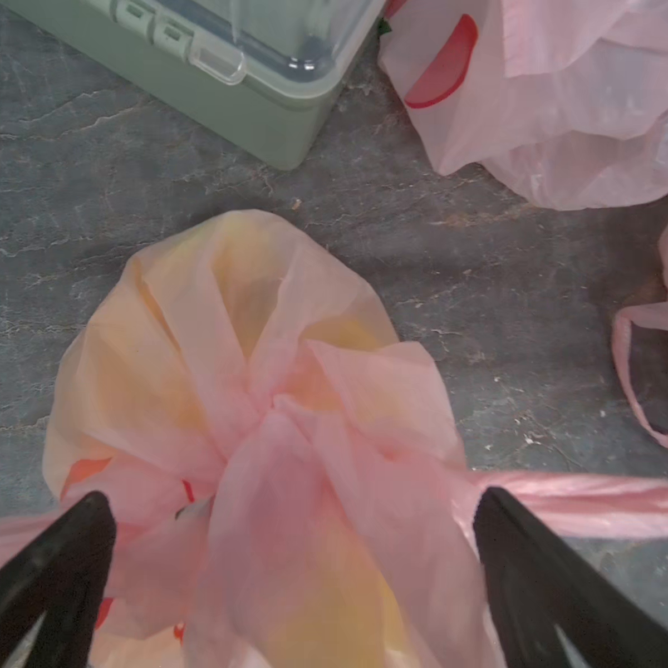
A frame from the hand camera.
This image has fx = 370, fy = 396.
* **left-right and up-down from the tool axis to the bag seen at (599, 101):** Right: 15.5 centimetres; up: 9.7 centimetres
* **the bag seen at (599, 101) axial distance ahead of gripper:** 15.2 centimetres
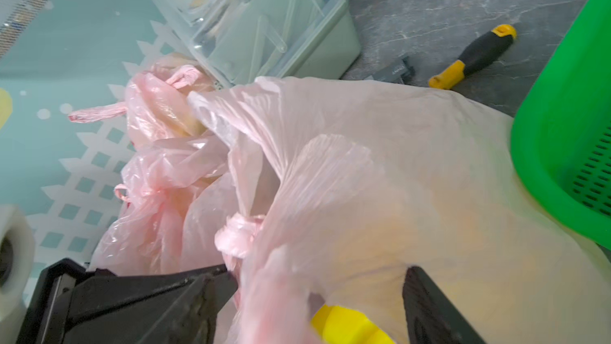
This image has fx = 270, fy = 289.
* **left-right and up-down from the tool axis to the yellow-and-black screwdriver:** Right: 21.4 centimetres; up: 2.9 centimetres
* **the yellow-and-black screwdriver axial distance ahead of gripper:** 28.7 centimetres
